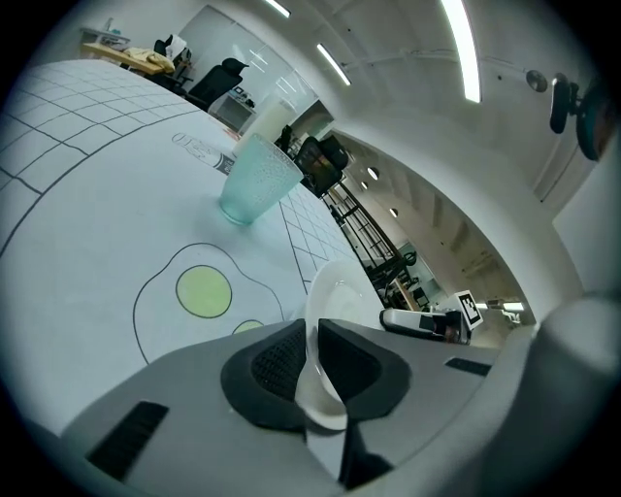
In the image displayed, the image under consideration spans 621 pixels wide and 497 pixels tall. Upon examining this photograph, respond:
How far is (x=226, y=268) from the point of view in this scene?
13.1cm

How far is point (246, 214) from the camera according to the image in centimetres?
17.3

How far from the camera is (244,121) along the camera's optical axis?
3.140 metres

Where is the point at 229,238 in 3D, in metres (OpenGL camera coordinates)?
(-0.094, 0.010, -0.156)

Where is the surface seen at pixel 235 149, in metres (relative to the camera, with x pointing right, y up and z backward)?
(-0.183, 0.237, -0.293)

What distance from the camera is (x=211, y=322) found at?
91mm

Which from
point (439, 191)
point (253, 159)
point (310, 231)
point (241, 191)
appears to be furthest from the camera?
point (439, 191)

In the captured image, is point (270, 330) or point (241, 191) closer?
point (270, 330)

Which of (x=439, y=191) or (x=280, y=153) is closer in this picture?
(x=280, y=153)

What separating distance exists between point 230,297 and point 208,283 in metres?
0.023

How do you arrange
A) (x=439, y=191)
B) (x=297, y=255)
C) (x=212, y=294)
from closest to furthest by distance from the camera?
(x=212, y=294), (x=297, y=255), (x=439, y=191)

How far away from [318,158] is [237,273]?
4.396 feet

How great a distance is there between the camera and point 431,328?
0.153 metres

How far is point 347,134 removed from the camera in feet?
12.141

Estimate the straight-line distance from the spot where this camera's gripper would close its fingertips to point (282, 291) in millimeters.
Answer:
75

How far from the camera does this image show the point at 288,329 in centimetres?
8.7

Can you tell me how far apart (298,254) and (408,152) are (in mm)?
3459

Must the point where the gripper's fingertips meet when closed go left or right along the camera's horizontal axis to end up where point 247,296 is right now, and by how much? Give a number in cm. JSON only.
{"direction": "left", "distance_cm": 6.9}

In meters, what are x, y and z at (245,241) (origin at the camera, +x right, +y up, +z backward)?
(-0.082, 0.007, -0.175)

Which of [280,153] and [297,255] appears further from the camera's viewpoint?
[297,255]

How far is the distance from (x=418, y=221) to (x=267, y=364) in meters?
6.629

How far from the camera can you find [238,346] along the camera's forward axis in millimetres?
65

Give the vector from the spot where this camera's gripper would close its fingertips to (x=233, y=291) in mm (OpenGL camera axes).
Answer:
(-79, 12, -12)

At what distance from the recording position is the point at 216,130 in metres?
0.306

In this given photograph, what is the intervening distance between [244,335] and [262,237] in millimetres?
150

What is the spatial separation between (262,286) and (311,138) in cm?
131.8

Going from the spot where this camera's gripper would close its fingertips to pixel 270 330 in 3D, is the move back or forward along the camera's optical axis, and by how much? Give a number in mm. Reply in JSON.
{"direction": "back", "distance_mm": 27}
